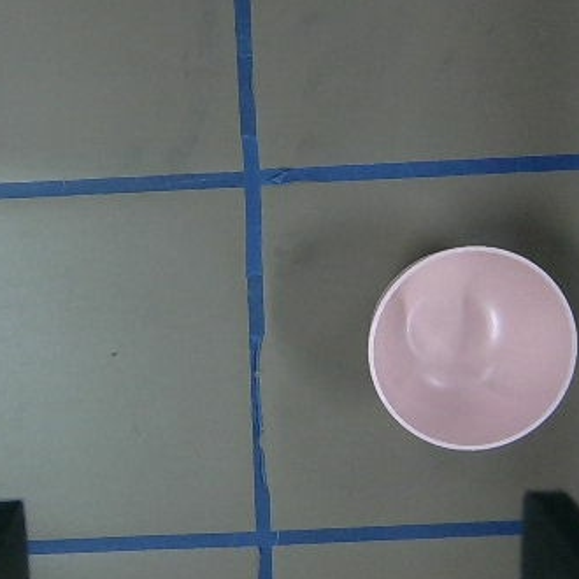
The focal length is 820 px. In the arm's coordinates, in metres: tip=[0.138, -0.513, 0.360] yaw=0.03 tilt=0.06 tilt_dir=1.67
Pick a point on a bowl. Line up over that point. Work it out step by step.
Bowl: at (472, 334)
Where the gripper would land: (235, 287)
Error right in the image ≈ 0.152 m
Error up in the image ≈ -0.034 m
Image right, in the arm's axes = (cos(yaw), sin(yaw)) = (cos(0.03), sin(0.03)) = (1.000, 0.030)
Image up, in the arm's axes = (-sin(yaw), cos(yaw)) = (-0.030, 1.000)
Move = error right · image right + error up · image up = 0.152 · (1.000, 0.030) + (-0.034) · (-0.030, 1.000) = (0.153, -0.029) m
New position = tip + move = (0.138, -0.513) + (0.153, -0.029) = (0.291, -0.542) m
Length of the move = √(0.153² + (-0.029)²) = 0.156 m
Lined up to begin with (within 0.02 m)? 0.156 ≥ 0.02, so no
